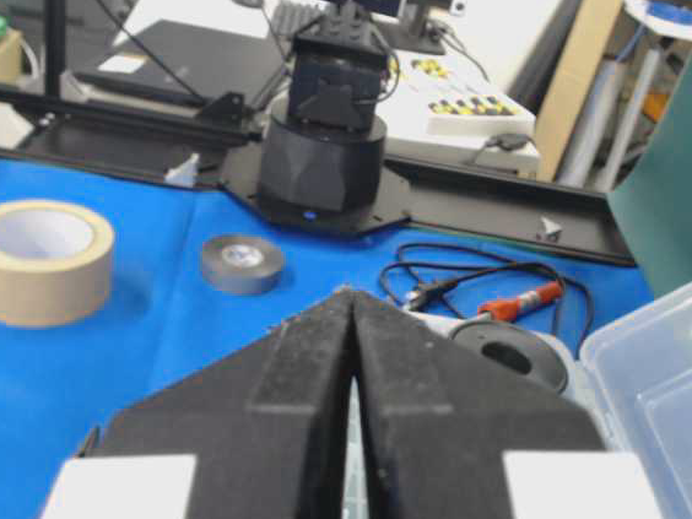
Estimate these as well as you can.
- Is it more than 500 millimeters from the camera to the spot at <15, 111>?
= yep
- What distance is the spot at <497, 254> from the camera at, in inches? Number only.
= 30.8
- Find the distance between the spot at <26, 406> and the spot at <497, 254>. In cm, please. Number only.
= 45.7
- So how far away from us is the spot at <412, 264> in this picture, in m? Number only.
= 0.735
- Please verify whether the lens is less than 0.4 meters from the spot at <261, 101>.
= nope
